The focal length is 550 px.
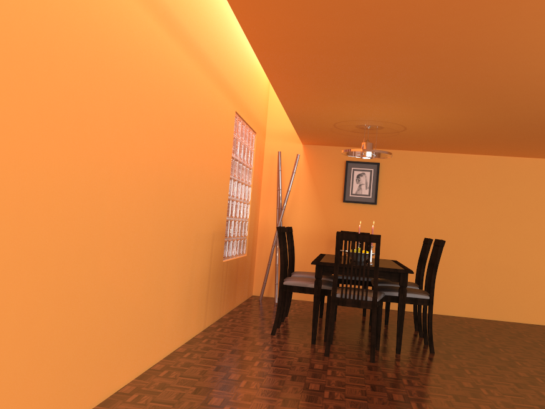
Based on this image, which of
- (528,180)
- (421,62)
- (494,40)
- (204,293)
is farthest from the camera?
(528,180)

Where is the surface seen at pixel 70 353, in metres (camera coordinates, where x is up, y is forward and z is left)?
(-0.55, 2.04, 0.75)

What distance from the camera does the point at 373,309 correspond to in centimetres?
352

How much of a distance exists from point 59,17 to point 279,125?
4473 millimetres

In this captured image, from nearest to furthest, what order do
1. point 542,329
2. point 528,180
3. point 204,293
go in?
point 204,293 < point 542,329 < point 528,180

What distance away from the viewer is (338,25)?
8.03ft

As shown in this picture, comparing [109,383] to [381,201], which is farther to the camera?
[381,201]

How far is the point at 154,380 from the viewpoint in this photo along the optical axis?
2710mm

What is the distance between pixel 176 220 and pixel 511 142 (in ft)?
10.9

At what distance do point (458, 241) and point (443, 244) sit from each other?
2078mm

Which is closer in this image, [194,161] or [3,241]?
[3,241]

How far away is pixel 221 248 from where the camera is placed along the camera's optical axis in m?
4.39

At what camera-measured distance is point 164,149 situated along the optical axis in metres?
2.90

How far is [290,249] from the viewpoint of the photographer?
4658mm

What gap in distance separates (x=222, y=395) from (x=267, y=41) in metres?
1.72

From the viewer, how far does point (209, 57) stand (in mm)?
3635

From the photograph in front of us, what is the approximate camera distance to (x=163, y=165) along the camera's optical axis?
114 inches

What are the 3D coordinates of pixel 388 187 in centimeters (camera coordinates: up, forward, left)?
(18, 600, -125)

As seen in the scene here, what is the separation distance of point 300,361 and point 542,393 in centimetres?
136

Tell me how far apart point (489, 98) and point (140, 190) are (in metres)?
2.28

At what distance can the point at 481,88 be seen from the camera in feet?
10.8

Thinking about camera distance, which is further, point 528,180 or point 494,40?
point 528,180

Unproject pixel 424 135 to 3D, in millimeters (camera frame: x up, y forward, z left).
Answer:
(619, 5002, -1369)
